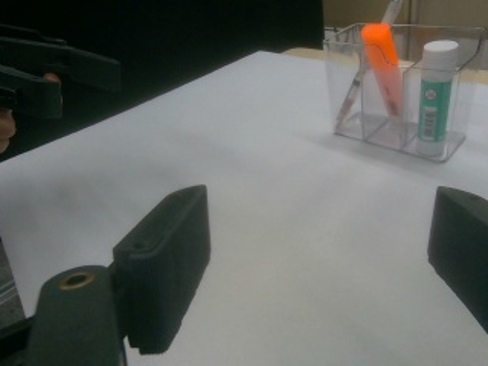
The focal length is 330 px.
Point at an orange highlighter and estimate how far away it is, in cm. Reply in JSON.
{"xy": [375, 32], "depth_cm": 27.8}
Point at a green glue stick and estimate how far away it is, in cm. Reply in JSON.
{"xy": [441, 49], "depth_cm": 25.5}
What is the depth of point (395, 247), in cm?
23.8
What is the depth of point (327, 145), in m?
0.358
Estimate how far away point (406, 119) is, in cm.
30.0
